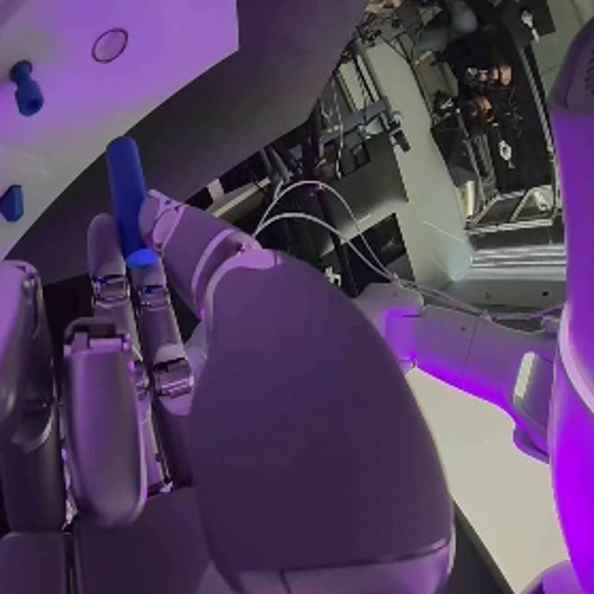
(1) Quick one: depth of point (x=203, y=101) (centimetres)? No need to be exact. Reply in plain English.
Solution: The estimated depth of point (x=203, y=101) from the camera is 26 cm.
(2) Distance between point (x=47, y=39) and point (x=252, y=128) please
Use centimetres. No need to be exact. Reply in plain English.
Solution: In the real scene, point (x=47, y=39) and point (x=252, y=128) are separated by 40 cm, point to point.
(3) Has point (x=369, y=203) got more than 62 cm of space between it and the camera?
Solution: yep
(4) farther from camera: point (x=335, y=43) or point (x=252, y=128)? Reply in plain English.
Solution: Measured from the camera, the farther of point (x=335, y=43) and point (x=252, y=128) is point (x=252, y=128).
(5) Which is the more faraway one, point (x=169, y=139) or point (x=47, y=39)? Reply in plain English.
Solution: Between point (x=169, y=139) and point (x=47, y=39), the one lying at greater depth is point (x=169, y=139).
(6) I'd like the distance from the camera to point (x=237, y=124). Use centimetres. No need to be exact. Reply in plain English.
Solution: The picture puts point (x=237, y=124) at a depth of 39 cm.
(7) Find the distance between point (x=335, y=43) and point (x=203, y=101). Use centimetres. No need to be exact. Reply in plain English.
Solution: Point (x=335, y=43) and point (x=203, y=101) sit about 19 cm from each other.
